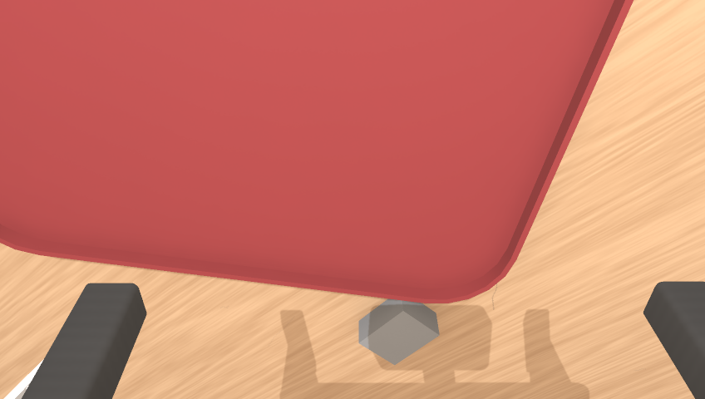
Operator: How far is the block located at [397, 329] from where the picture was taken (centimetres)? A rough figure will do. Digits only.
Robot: 26
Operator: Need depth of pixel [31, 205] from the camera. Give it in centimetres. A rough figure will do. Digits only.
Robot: 23
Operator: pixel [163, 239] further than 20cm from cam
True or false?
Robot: True
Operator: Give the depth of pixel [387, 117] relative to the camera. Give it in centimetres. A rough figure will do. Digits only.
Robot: 21
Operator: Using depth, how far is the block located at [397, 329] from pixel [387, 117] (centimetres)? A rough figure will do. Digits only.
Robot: 11
